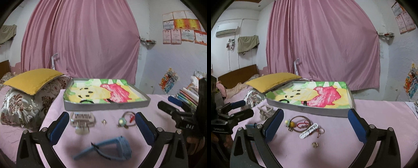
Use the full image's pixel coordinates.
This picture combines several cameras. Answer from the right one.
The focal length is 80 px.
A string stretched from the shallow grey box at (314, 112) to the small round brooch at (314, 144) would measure 10.7cm.
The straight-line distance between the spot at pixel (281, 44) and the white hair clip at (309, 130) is 176.1cm.
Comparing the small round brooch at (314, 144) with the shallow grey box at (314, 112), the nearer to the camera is the small round brooch.
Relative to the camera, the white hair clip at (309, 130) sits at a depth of 18.0cm.
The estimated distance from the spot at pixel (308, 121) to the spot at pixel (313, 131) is 4.0cm.
